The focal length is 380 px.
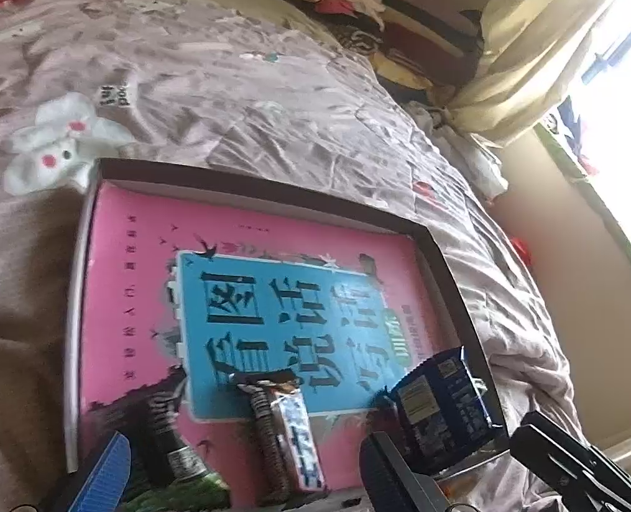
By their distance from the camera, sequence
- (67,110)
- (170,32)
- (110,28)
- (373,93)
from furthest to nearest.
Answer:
1. (373,93)
2. (170,32)
3. (110,28)
4. (67,110)

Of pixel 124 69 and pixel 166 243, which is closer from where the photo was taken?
pixel 166 243

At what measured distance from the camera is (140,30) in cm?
47.8

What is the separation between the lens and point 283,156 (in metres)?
0.406

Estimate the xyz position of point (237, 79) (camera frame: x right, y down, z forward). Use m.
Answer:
(-0.099, -0.258, 0.504)

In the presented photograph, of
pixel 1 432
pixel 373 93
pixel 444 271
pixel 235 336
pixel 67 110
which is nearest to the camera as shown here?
pixel 1 432

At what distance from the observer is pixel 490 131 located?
1539mm

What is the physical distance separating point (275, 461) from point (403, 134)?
0.664 m

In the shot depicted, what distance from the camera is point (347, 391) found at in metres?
0.239

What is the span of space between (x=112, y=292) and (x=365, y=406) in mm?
175

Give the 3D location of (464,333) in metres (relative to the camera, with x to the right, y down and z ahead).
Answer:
(0.134, 0.063, 0.320)

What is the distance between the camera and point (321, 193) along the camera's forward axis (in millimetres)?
316

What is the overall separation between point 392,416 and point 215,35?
65.9 cm

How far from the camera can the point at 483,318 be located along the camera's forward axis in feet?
1.211

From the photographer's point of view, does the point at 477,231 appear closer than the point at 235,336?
No

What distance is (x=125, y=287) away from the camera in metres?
0.204

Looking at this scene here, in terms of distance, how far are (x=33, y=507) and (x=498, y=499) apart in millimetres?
337

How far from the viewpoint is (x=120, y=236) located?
221mm

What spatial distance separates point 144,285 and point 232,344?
64 millimetres

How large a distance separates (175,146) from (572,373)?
1774mm

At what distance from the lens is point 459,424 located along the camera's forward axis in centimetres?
21.5

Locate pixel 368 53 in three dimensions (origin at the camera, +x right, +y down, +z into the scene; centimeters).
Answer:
(25.6, -88.0, 148.4)

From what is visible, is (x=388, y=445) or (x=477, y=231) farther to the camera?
(x=477, y=231)
